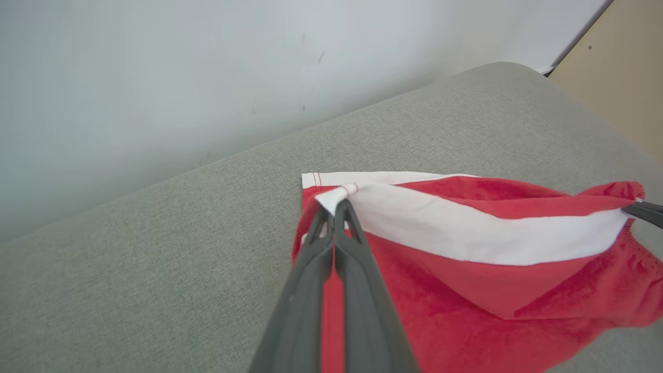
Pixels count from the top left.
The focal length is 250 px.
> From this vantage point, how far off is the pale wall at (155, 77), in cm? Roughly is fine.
27 centimeters.
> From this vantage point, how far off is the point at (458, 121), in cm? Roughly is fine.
33 centimeters.
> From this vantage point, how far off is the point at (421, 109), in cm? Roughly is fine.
34 centimeters.
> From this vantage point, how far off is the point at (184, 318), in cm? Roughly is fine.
17 centimeters.
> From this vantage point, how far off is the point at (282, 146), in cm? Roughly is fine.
28 centimeters.
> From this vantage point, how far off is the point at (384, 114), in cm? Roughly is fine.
33 centimeters.
